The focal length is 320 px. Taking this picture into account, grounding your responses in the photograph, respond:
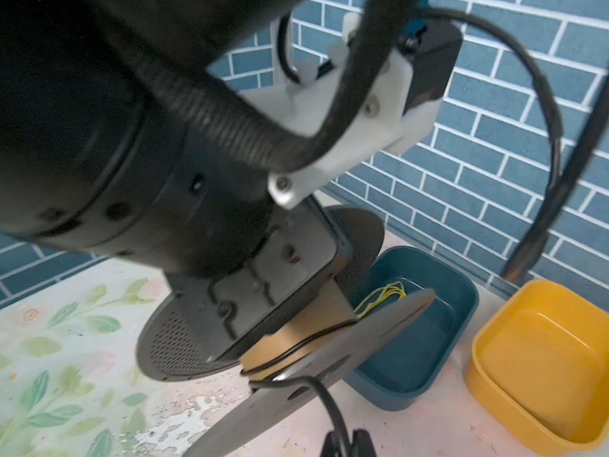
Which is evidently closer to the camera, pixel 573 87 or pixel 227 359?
pixel 227 359

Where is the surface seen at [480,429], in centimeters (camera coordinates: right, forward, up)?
(22.5, 36.7, -24.1)

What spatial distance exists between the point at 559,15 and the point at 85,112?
0.524 meters

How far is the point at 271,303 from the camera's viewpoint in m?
0.118

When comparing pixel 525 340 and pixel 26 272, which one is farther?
pixel 26 272

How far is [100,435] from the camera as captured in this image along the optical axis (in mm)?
384

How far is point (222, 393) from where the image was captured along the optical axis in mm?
417

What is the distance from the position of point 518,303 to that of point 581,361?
0.122 meters

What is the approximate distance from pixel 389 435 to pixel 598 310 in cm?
36.6

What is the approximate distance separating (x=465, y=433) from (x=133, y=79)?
46.3 cm

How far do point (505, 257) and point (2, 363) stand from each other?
30.18 inches

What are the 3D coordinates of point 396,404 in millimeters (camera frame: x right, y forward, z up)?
(110, 356, -196)

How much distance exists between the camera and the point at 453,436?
0.364 meters

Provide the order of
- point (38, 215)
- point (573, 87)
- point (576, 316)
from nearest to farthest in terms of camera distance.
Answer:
1. point (38, 215)
2. point (573, 87)
3. point (576, 316)

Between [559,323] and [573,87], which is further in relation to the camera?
[559,323]

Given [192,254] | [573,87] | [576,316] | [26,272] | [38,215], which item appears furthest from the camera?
[26,272]

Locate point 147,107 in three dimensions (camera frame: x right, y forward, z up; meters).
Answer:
(-0.033, 0.077, 0.024)

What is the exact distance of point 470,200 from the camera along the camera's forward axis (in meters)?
0.555

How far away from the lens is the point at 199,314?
12.9cm

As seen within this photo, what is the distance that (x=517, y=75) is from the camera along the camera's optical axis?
438 millimetres

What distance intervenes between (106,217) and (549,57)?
1.732 ft

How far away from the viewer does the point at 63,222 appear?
7.8cm

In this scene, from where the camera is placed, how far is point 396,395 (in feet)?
1.115
